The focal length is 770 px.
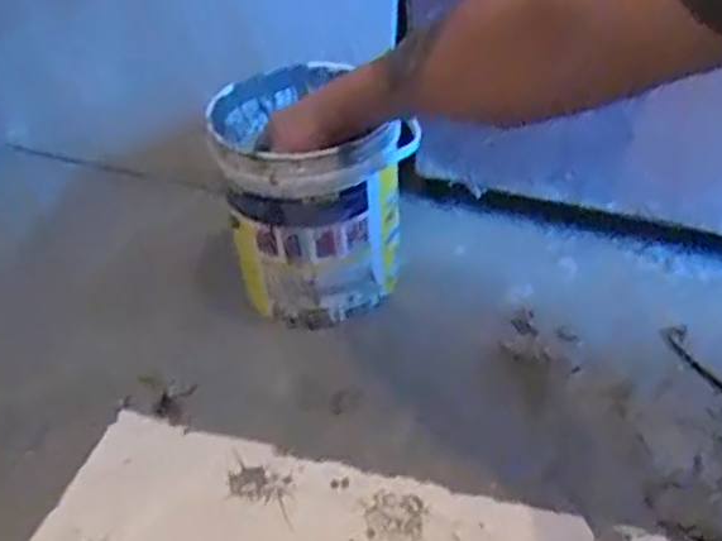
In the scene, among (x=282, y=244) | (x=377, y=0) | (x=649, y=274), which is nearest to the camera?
(x=282, y=244)

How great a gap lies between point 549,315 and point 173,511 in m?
0.384

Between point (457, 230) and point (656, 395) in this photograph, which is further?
point (457, 230)

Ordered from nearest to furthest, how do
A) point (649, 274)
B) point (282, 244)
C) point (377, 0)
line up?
1. point (282, 244)
2. point (649, 274)
3. point (377, 0)

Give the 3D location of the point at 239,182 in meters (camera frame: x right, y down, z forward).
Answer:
(-0.100, -0.072, 0.629)

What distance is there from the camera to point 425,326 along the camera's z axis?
0.739 m

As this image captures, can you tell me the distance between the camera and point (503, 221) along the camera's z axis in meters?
0.834

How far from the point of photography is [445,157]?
0.792 metres

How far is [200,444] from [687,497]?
0.372 meters

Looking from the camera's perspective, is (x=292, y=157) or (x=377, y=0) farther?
(x=377, y=0)

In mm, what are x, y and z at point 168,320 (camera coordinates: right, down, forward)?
(-252, 65, 999)

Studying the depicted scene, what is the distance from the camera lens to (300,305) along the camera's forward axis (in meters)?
0.725

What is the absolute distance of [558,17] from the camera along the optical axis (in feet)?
1.359

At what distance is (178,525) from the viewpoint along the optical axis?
56.2 centimetres

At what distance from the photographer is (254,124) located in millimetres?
756

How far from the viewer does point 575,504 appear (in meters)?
0.557

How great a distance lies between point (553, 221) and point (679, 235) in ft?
0.411

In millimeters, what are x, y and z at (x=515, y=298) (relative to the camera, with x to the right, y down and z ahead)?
(151, 28, 755)

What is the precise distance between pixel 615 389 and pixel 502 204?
0.279 meters

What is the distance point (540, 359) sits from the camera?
67.8 centimetres

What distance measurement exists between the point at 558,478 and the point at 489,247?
28.6cm

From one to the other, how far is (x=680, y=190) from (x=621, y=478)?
0.300 meters

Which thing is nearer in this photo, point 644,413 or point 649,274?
point 644,413
